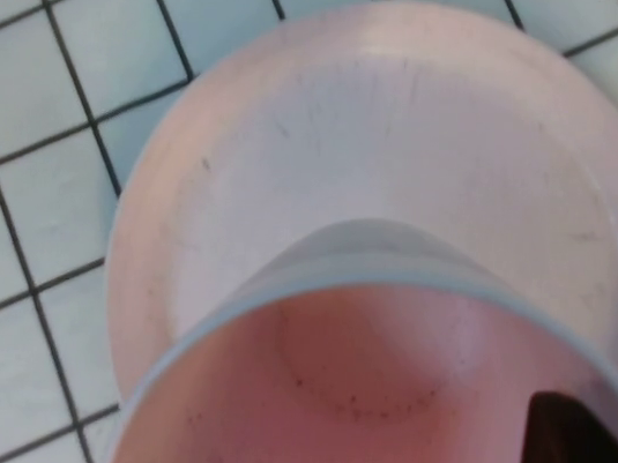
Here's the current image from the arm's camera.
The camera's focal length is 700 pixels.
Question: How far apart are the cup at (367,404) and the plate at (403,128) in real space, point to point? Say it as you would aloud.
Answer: ten centimetres

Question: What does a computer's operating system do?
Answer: It manages the computer's hardware and lets other programs run on it.

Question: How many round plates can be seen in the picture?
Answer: There is one round plate.

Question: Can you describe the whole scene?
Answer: A cup with a pale rim and a pinkish interior is seen from very close above, with a pale pinkish plate behind it. The plate rests on a light surface crossed by dark grid lines. Something dark pokes into the bottom right corner.

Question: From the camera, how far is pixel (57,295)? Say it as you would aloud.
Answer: twenty-five centimetres

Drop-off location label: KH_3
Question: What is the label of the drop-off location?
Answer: The drop-off location is labelled KH_3.

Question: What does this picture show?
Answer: It shows a close view down into a cup with a pink inside, above a pale round plate on a surface with a dark grid.

